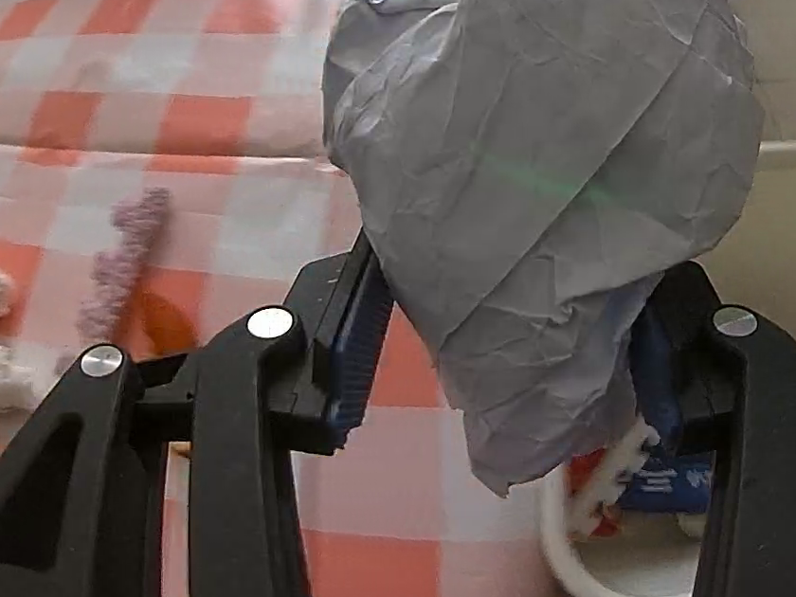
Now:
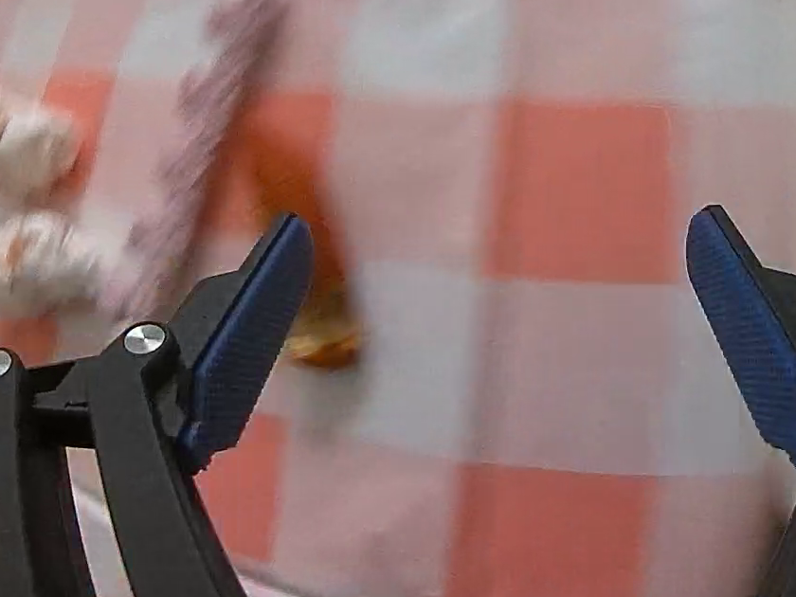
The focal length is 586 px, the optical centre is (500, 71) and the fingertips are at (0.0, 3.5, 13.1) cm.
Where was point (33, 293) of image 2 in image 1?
out of view
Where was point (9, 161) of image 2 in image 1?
out of view
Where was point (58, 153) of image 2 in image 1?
out of view
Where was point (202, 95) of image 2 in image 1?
[109, 270]
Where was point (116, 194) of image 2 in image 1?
[44, 334]
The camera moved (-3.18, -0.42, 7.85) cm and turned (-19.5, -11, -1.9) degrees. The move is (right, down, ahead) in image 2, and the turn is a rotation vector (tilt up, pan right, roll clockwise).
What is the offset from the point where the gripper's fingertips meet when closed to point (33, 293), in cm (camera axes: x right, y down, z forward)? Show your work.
In image 1: out of view, so can't triangulate
Estimated depth ≈ 15.3 cm
Right of the camera ≈ -17.3 cm
Down from the camera ≈ 8.2 cm
Offset = (right, down, depth) - fingertips = (-17.3, 8.2, 15.3) - (0.0, 3.5, 13.1) = (-17.3, 4.7, 2.2) cm
Between the fingers? no
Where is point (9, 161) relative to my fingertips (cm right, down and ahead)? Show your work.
In image 1: out of view, so can't triangulate
Estimated depth ≈ 17.2 cm
Right of the camera ≈ -19.8 cm
Down from the camera ≈ 3.7 cm
Offset = (right, down, depth) - fingertips = (-19.8, 3.7, 17.2) - (0.0, 3.5, 13.1) = (-19.8, 0.2, 4.1) cm
Between the fingers? no
